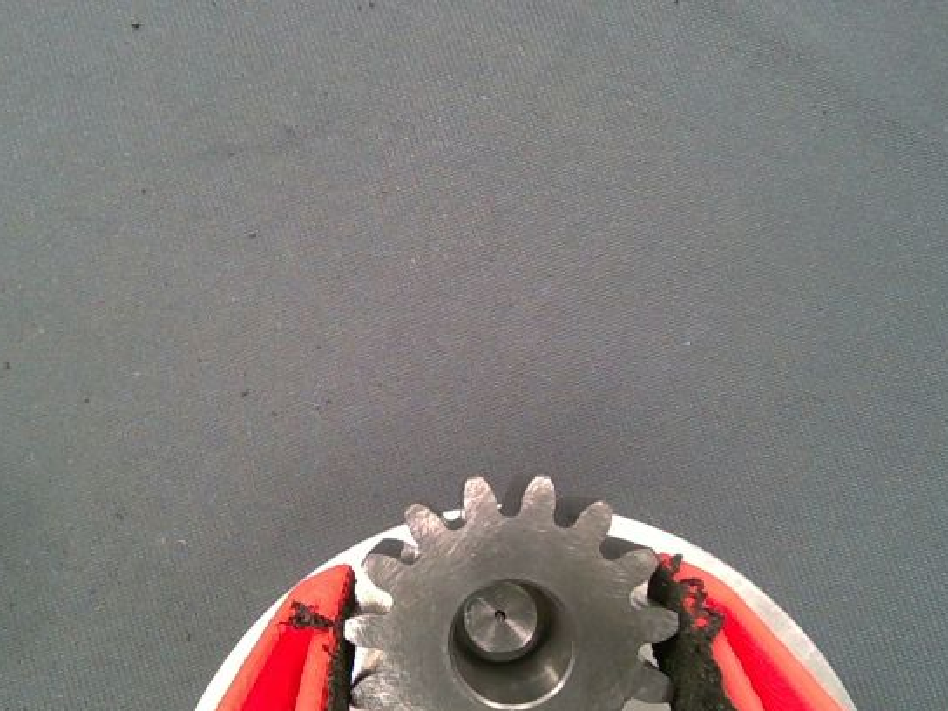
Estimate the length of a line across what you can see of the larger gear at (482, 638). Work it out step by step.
True size: about 3.6 cm
Edge pixels: (361, 615), (659, 673)
Apparent size = sqrt((659 - 361)^2 + (673 - 615)^2) = 304 px
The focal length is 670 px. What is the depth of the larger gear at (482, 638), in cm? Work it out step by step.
Distance = focal length * true size / apparent size = 670 * 3.6 / 304 = 7.9 cm
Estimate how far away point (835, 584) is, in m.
0.134
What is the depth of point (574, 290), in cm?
13.8
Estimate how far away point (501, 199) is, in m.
0.140
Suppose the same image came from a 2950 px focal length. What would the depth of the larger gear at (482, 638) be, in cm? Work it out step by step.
Distance = focal length * true size / apparent size = 2950 * 3.6 / 304 = 34.9 cm
